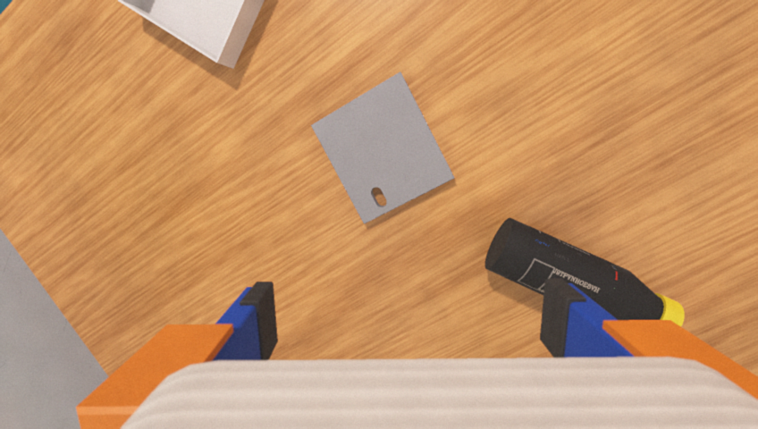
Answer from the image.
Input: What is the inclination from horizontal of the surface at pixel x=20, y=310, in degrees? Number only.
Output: 90
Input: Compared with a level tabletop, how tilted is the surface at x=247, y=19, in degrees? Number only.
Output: 90
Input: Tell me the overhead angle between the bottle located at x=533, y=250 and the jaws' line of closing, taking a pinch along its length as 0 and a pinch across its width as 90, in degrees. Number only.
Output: 24
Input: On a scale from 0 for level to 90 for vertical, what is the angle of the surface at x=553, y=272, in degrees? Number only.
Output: 4
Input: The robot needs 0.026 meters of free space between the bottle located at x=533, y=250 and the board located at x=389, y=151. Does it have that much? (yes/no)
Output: Yes.
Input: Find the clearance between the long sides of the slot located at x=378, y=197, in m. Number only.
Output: 0.009
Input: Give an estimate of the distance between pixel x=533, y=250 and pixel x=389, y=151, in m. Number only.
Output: 0.131
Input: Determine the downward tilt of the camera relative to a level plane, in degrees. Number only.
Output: 76
